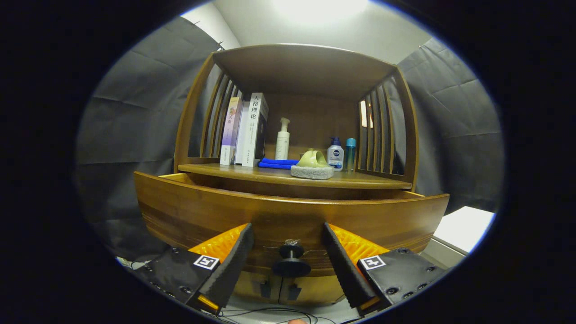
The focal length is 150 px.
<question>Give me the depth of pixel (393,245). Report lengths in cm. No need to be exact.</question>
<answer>Looks like 15 cm.</answer>
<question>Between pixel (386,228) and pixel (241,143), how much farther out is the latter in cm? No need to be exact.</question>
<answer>29 cm behind.</answer>
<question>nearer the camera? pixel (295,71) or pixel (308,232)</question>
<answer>I'd say pixel (308,232).</answer>
